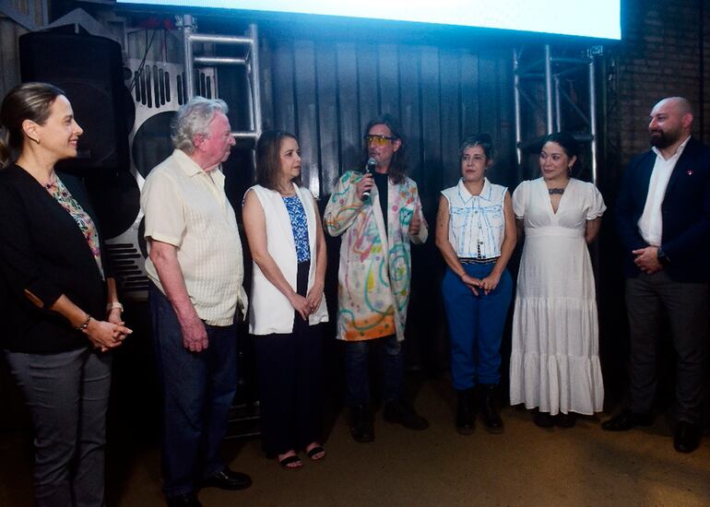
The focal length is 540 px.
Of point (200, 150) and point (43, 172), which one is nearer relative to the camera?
point (43, 172)

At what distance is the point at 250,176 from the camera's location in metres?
3.40

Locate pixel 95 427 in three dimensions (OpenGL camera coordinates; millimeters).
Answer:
(-846, -567, -1767)

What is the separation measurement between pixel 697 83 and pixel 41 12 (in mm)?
4442

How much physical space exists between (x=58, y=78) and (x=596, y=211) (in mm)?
2672

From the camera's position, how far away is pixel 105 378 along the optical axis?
5.87ft

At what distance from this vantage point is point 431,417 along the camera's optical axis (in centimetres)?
299

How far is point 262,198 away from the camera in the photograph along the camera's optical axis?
2.34m

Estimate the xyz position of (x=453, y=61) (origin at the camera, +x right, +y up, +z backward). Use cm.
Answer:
(69, 135, -379)

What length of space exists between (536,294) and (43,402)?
2187 millimetres

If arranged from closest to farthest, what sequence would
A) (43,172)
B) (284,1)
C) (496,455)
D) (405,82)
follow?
(43,172)
(496,455)
(284,1)
(405,82)

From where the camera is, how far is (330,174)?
141 inches

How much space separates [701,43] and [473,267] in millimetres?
2948

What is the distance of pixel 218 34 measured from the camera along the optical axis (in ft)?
9.60

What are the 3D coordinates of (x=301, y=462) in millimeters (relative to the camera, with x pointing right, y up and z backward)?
(-244, -944, -2449)

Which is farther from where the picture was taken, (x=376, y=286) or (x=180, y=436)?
(x=376, y=286)

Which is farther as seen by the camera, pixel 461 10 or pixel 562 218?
pixel 461 10

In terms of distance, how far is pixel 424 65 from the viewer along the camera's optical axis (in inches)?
147

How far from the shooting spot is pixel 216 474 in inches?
89.6

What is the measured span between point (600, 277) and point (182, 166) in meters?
3.05

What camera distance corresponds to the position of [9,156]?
66.4 inches

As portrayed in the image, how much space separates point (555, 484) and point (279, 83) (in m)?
2.73

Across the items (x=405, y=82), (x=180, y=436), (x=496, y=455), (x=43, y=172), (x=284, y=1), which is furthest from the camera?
(x=405, y=82)
